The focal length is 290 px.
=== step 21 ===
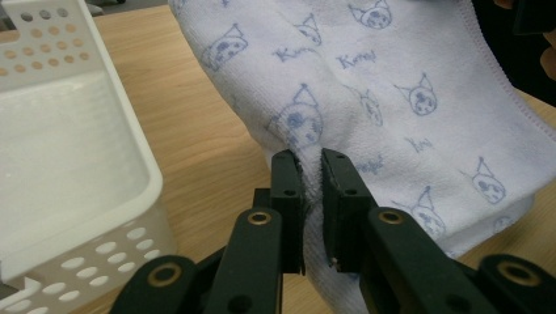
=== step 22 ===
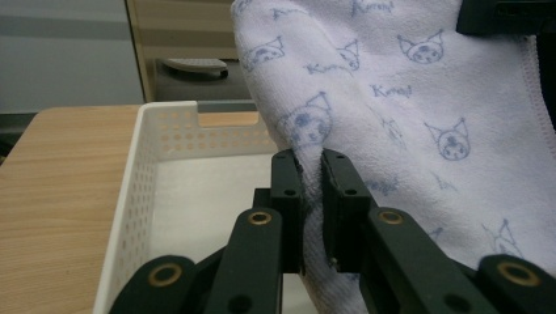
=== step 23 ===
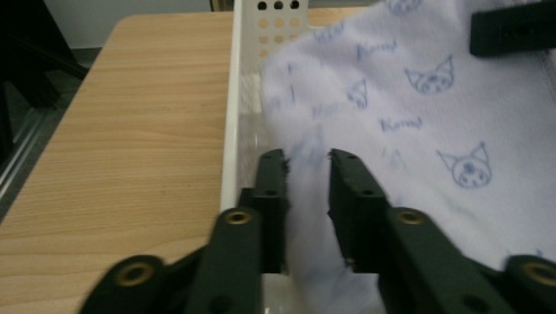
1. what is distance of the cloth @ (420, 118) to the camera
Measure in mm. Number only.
169
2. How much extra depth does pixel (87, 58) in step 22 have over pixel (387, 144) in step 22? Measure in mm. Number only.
1075
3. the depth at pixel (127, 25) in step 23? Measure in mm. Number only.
381
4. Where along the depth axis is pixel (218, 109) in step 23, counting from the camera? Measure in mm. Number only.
272
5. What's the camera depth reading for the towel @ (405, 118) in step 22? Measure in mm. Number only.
152
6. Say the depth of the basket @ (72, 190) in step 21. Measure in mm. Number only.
228
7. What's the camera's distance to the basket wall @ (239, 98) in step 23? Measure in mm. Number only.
155
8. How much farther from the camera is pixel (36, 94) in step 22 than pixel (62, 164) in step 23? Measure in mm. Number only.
991
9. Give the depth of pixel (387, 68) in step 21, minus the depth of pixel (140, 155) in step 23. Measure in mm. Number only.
-74
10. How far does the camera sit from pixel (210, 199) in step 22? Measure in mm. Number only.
339
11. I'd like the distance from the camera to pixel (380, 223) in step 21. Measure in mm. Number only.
69
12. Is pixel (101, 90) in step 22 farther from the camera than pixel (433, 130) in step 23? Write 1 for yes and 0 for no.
1
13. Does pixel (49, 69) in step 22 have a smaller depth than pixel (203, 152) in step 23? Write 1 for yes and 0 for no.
0
